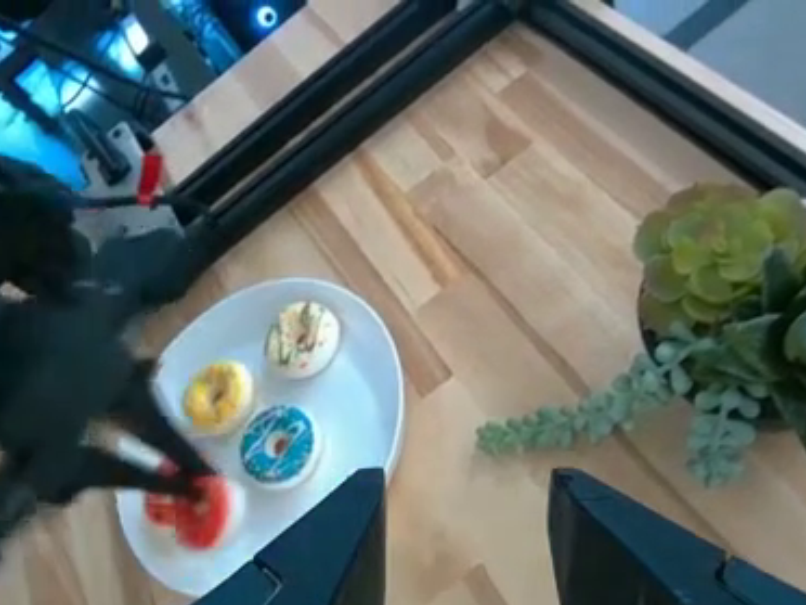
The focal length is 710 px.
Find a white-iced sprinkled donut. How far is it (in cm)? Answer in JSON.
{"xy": [304, 332], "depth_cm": 41.8}
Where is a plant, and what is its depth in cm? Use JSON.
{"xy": [709, 237], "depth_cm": 27.4}
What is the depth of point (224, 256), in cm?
50.5
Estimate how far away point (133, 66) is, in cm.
201.1
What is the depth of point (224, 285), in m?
0.49
